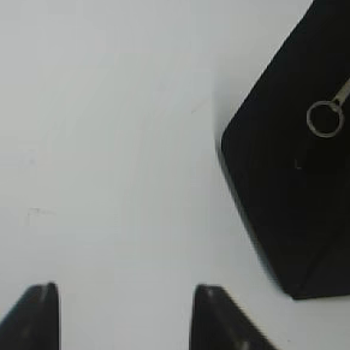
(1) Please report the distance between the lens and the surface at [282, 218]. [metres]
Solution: 0.440 m
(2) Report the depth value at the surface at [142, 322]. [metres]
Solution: 0.401 m
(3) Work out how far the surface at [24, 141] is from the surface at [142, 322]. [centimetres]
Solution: 19.0 cm
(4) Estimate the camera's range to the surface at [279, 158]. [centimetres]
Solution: 44.5 cm
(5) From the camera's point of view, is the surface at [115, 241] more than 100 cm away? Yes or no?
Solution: No
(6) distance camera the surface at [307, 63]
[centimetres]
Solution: 42.4 cm
